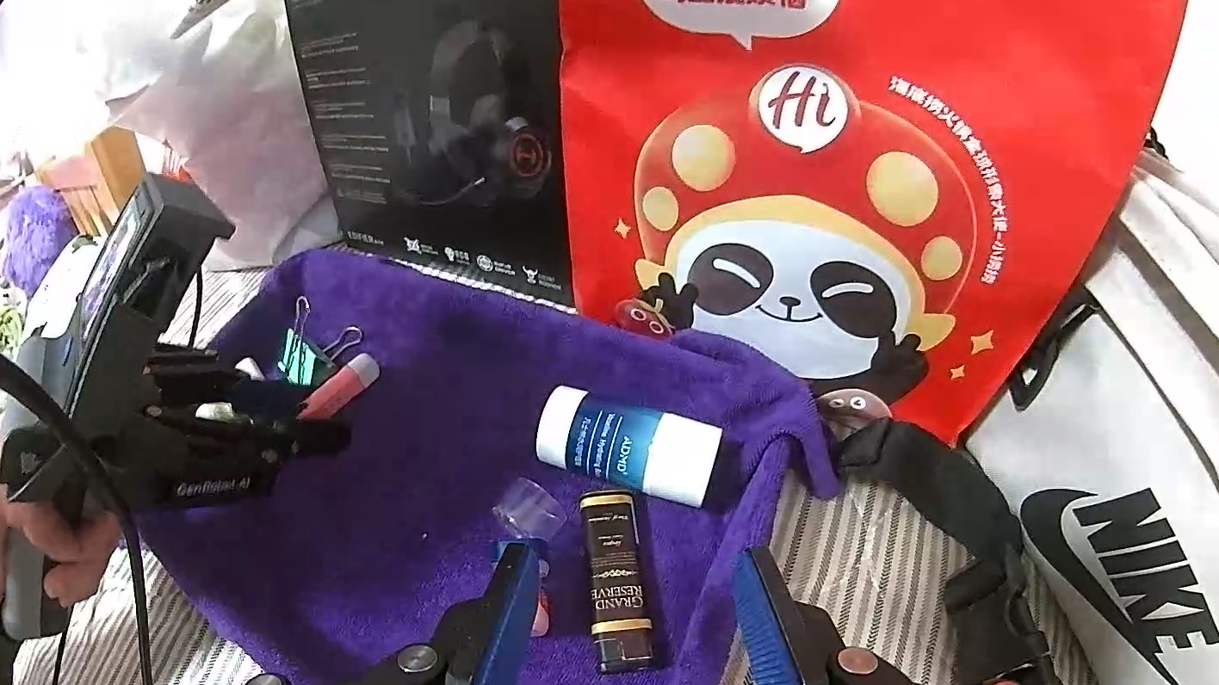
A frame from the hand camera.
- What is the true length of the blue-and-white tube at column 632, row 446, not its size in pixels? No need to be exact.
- Around 75mm.
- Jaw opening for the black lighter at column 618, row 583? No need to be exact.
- Around 21mm.
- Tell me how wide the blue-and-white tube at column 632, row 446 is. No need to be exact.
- Around 34mm.
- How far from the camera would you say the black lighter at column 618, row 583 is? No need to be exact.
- Around 202mm.
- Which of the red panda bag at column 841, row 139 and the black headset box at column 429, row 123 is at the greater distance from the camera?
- The black headset box.
